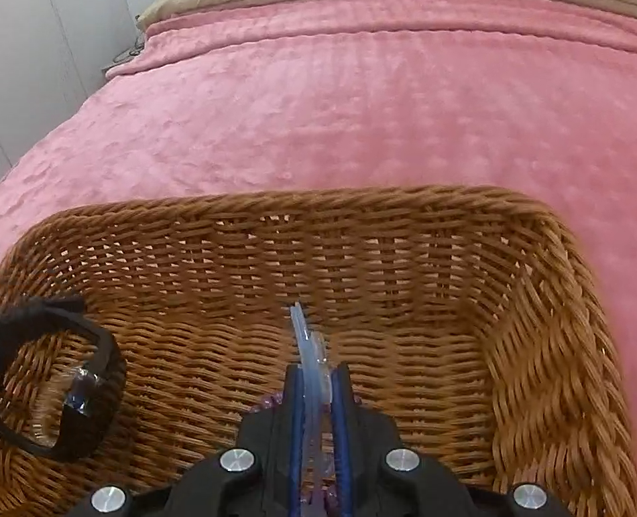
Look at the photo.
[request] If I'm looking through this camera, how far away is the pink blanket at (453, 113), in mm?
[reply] Roughly 358 millimetres.
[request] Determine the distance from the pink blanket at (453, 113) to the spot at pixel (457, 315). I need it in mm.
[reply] Roughly 248 millimetres.
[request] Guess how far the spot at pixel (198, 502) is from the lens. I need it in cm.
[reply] Roughly 6.3 centimetres.
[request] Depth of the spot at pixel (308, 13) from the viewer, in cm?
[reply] Roughly 71.5 centimetres.
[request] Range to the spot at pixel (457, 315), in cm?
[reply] Roughly 18.1 centimetres.
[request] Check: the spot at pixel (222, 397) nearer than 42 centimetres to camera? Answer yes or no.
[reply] Yes.
